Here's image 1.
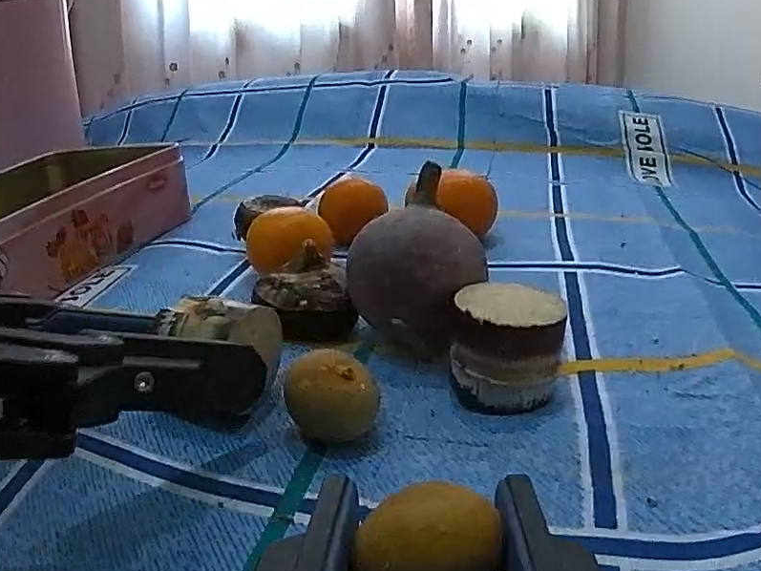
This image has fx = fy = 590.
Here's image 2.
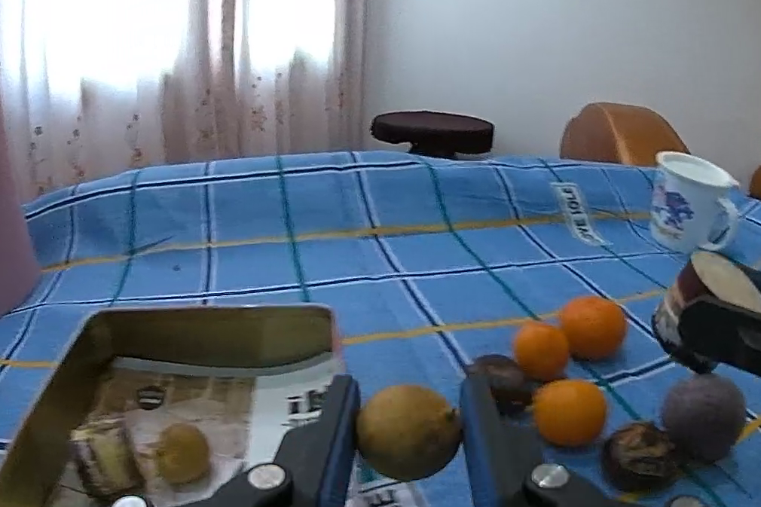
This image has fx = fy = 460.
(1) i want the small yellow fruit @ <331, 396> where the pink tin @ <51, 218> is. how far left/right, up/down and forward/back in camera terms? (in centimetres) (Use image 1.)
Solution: left: 15.8 / up: 7.4 / forward: 9.0
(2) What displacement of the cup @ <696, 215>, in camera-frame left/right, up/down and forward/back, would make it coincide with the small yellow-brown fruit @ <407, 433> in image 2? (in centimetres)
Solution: left: 31.9 / down: 10.1 / back: 33.5
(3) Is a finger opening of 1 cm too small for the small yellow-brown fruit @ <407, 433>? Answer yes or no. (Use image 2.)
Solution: yes
